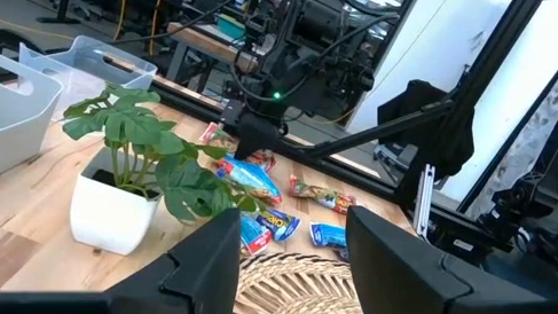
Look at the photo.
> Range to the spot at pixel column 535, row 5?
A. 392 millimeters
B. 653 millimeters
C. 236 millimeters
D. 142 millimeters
B
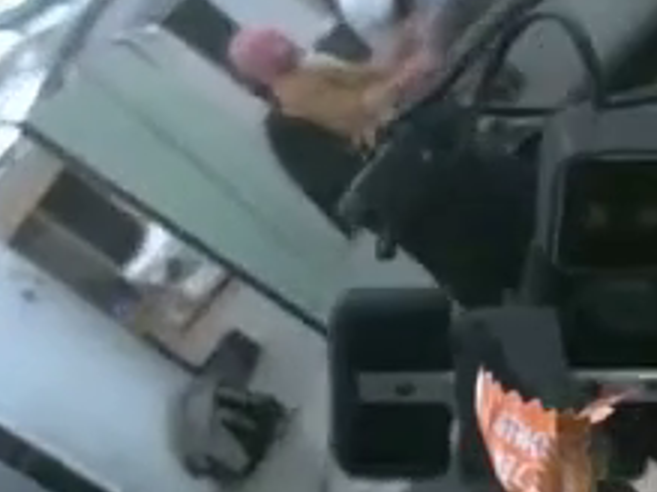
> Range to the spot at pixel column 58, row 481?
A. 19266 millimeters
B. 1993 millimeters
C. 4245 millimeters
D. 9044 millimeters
C
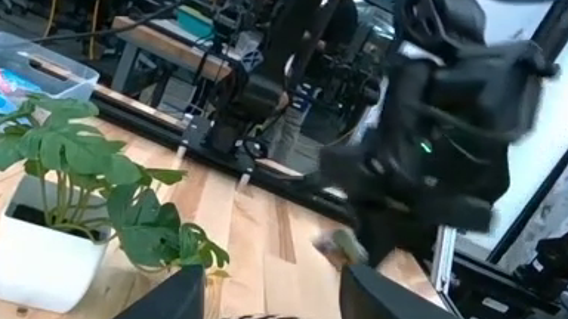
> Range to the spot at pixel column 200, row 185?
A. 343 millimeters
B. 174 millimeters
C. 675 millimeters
C
